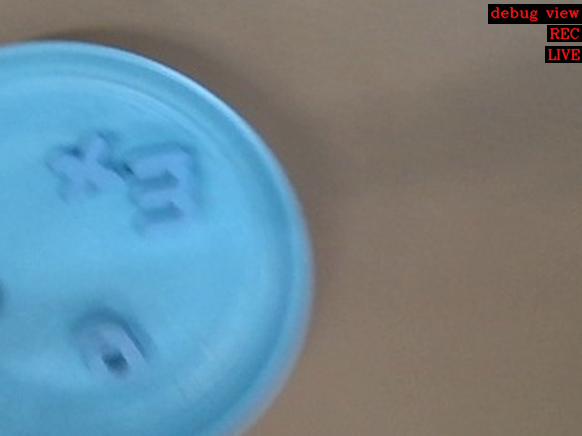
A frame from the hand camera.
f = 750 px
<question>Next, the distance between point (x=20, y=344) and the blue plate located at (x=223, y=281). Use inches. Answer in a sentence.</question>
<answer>A string stretched from point (x=20, y=344) to the blue plate located at (x=223, y=281) would measure 3.8 inches.</answer>
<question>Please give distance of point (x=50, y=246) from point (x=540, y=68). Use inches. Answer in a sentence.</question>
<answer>Measured in 3D, the distance from point (x=50, y=246) to point (x=540, y=68) is 8.5 inches.</answer>
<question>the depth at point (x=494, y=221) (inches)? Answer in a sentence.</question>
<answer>The camera depth at point (x=494, y=221) is 13.6 inches.</answer>
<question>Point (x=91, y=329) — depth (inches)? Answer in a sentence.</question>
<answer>The depth of point (x=91, y=329) is 12.6 inches.</answer>
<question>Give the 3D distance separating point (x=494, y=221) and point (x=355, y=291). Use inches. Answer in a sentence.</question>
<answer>The 3D distance between point (x=494, y=221) and point (x=355, y=291) comes to 2.7 inches.</answer>
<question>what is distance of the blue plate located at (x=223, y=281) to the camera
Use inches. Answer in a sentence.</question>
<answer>From where the picture was taken, the blue plate located at (x=223, y=281) is about 12.7 inches away.</answer>
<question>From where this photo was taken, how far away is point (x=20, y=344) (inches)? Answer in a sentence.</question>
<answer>Point (x=20, y=344) lies at roughly 12.5 inches from the camera.</answer>
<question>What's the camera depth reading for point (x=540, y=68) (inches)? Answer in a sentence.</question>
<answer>From the lens, point (x=540, y=68) is about 12.8 inches away.</answer>
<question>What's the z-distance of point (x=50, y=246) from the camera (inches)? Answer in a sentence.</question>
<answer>The camera depth at point (x=50, y=246) is 12.0 inches.</answer>
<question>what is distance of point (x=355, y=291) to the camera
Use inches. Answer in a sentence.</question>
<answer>Point (x=355, y=291) is at a depth of 13.6 inches.</answer>
